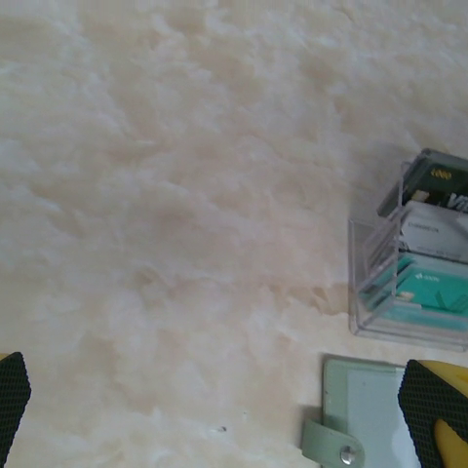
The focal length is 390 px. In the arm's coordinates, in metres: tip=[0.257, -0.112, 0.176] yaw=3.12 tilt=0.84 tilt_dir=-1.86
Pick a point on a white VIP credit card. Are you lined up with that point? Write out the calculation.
White VIP credit card: at (431, 233)
Going straight down, the gripper lands at: (140, 376)
Offset right in the picture ≈ 0.187 m
Offset up in the picture ≈ 0.095 m
Picture right, in the arm's axes = (cos(yaw), sin(yaw)) = (cos(3.12), sin(3.12)) = (-1.000, 0.022)
Picture up, in the arm's axes = (-sin(yaw), cos(yaw)) = (-0.022, -1.000)
Move = offset right × picture right + offset up × picture up = 0.187 × (-1.000, 0.022) + 0.095 × (-0.022, -1.000) = (-0.189, -0.091) m
New position = tip + move = (0.257, -0.112) + (-0.189, -0.091) = (0.068, -0.203) m
Distance to move = √((-0.189)² + (-0.091)²) = 0.210 m
Lined up (within 0.02 m)? 0.210 ≥ 0.02, so no
